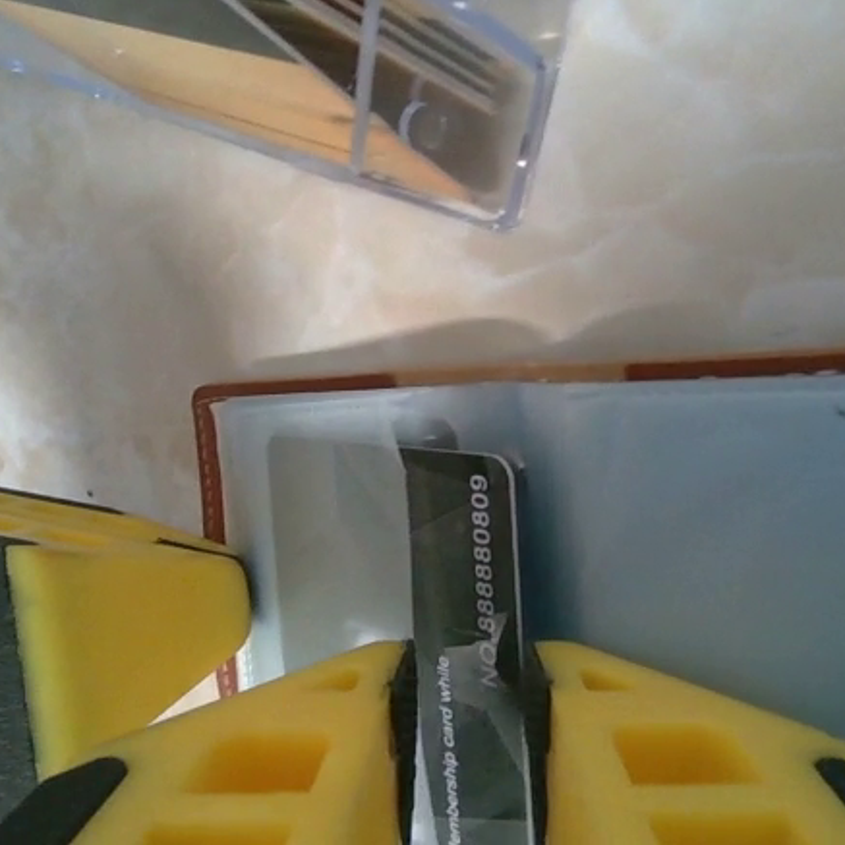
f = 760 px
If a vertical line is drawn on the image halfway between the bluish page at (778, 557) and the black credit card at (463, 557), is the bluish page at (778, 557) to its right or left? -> right
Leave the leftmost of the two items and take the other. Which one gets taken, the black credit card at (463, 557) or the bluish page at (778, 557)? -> the bluish page
